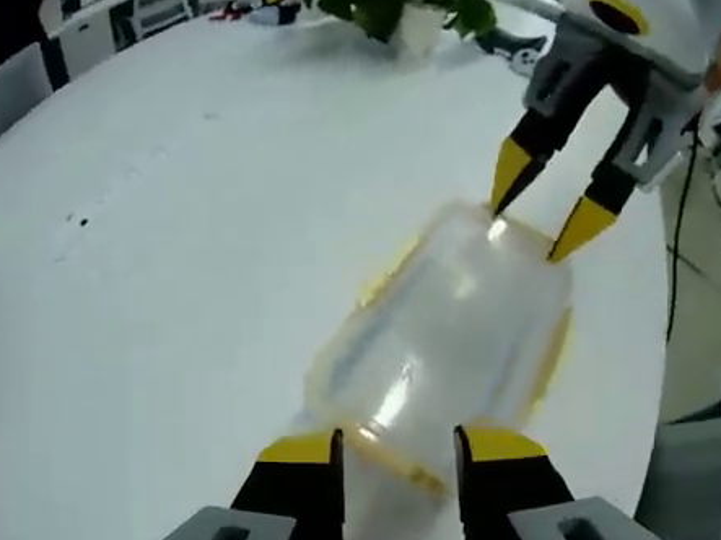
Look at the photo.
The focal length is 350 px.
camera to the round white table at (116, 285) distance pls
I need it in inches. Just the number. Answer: 9.9
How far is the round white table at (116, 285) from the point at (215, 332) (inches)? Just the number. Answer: 4.6
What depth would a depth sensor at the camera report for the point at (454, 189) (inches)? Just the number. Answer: 13.5
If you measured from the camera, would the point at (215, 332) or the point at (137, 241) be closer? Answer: point at (215, 332)
